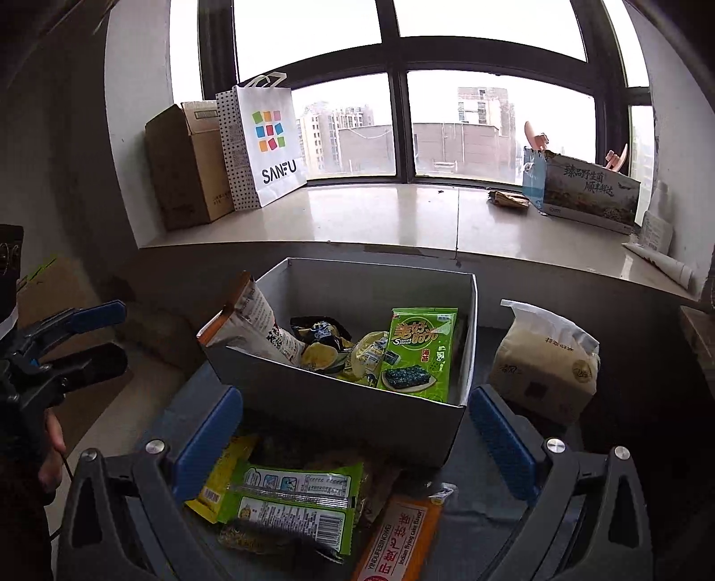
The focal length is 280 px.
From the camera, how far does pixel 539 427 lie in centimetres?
25.4

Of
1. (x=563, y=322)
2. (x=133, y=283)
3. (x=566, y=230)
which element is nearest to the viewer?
(x=563, y=322)

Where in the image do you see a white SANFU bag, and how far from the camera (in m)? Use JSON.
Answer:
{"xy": [265, 143], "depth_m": 0.714}

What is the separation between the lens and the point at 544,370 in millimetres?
242

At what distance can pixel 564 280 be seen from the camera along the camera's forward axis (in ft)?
1.041

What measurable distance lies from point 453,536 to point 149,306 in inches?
44.36

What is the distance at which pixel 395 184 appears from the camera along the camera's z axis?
0.823 m

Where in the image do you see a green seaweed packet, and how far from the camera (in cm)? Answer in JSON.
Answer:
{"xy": [420, 352], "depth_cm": 27.8}

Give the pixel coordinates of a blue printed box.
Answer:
[581, 188]

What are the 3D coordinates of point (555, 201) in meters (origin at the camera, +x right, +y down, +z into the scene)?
(0.482, -0.256, 0.484)

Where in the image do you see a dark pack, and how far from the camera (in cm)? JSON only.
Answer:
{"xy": [320, 330], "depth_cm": 37.6}

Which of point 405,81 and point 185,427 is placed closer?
point 185,427

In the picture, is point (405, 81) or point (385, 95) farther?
point (385, 95)

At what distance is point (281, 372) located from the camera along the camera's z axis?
0.239 m

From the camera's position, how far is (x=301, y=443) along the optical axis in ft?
0.947

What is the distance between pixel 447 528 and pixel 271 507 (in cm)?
16.4

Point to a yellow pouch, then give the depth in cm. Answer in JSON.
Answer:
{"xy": [223, 473], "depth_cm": 22.8}

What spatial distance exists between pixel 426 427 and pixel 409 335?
11.4 cm

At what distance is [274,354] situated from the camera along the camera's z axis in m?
0.286

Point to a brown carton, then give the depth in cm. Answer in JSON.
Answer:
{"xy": [183, 165], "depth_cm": 60.4}

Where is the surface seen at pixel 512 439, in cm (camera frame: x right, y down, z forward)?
(5.0, 4.1, 6.8)

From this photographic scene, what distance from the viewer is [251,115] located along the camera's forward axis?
0.622m

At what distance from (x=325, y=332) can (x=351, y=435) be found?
152 mm
